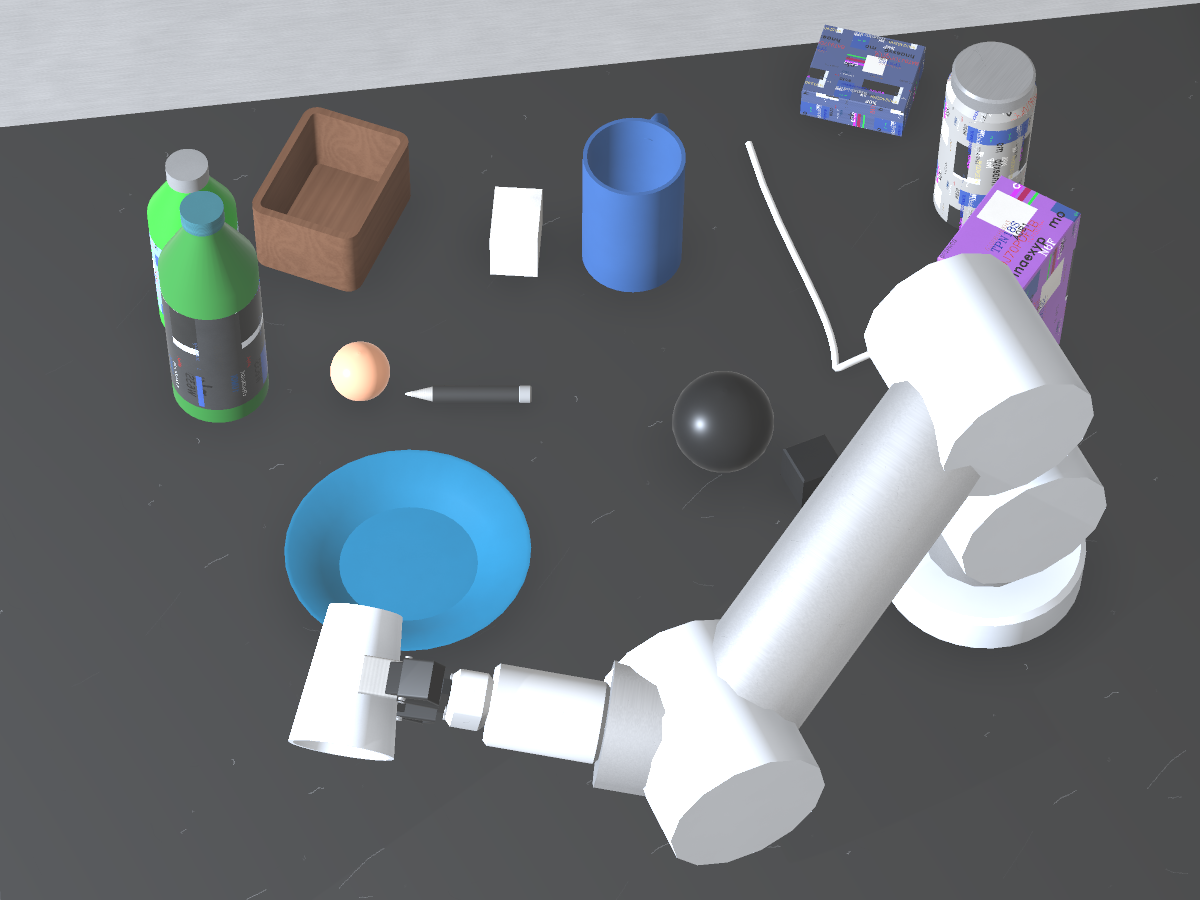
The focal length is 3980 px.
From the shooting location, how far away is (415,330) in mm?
2902

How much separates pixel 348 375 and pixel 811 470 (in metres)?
0.337

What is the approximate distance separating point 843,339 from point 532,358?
228mm

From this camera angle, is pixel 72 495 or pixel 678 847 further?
pixel 72 495

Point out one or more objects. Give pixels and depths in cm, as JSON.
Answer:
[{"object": "block", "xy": [516, 231], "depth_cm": 290.8}]

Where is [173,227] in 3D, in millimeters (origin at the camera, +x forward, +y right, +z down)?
(2800, -300, -157)

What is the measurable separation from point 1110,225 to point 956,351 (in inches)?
18.34

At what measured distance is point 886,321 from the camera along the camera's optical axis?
258.1 cm

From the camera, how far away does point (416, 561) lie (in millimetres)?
2774

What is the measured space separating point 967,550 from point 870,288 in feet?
1.148

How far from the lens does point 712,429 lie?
109.26 inches

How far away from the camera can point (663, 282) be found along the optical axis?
9.611 ft

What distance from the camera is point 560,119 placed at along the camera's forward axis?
119.15 inches

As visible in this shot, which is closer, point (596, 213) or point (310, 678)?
point (310, 678)

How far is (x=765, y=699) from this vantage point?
2535 mm

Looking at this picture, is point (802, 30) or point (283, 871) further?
point (802, 30)

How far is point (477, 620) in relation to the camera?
2.727 m

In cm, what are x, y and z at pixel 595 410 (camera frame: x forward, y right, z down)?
(286.0, -0.3, -2.8)
